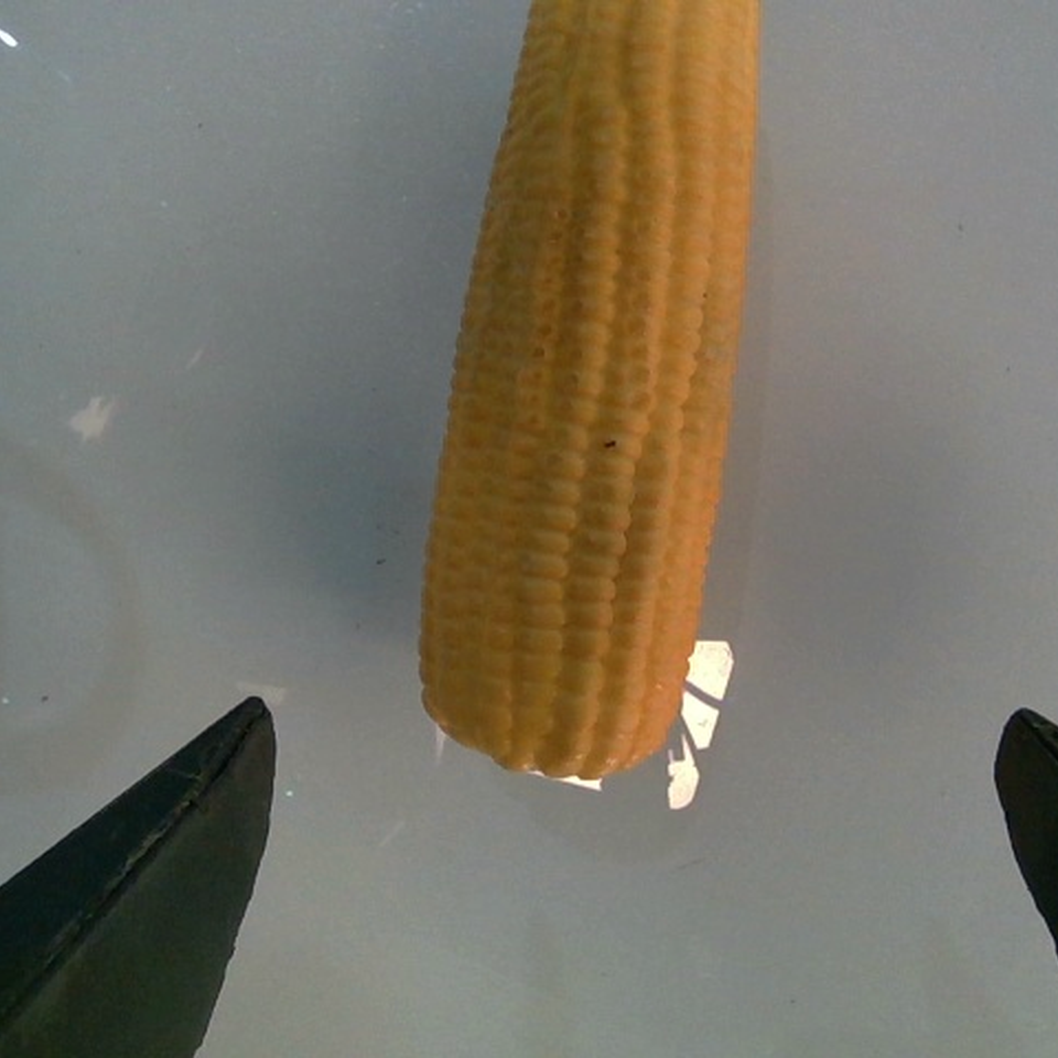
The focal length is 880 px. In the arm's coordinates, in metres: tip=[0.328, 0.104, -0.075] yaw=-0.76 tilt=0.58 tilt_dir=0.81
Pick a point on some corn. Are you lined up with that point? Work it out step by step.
Corn: at (596, 375)
Spot straight below the gripper: (607, 691)
Gap right in the picture: about -0.004 m
Gap up in the picture: about 0.050 m
Picture right, in the arm's axes = (cos(yaw), sin(yaw)) = (cos(-0.76), sin(-0.76)) = (0.725, -0.689)
Picture up, in the arm's axes = (-sin(yaw), cos(yaw)) = (0.689, 0.725)
Move = gap right * picture right + gap up * picture up = -0.004 * (0.725, -0.689) + 0.050 * (0.689, 0.725) = (0.032, 0.039) m
Target = tip + move = (0.328, 0.104) + (0.032, 0.039) = (0.360, 0.143) m
Length of the move = sqrt(0.032^2 + 0.039^2) = 0.050 m
Lined up (within 0.02 m)? 0.050 >= 0.02, so no
